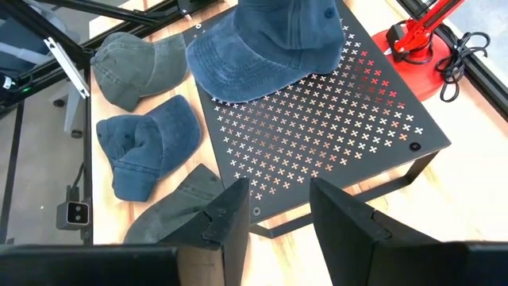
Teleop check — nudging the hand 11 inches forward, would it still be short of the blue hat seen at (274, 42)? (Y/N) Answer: N
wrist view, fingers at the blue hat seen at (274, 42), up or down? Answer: up
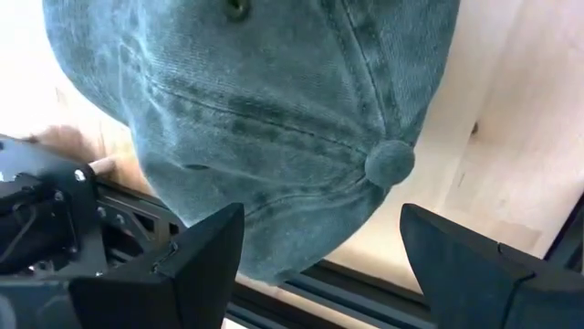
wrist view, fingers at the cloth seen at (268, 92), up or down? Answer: up
